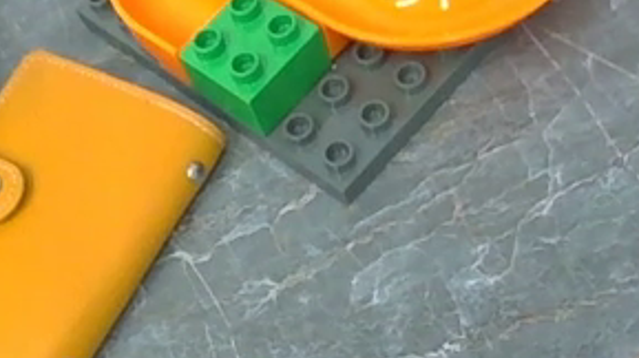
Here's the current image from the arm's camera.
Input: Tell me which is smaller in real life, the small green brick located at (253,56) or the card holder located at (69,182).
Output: the small green brick
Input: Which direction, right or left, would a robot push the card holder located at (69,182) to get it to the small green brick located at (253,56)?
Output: right
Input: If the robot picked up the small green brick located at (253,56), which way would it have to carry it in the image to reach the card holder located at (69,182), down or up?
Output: down
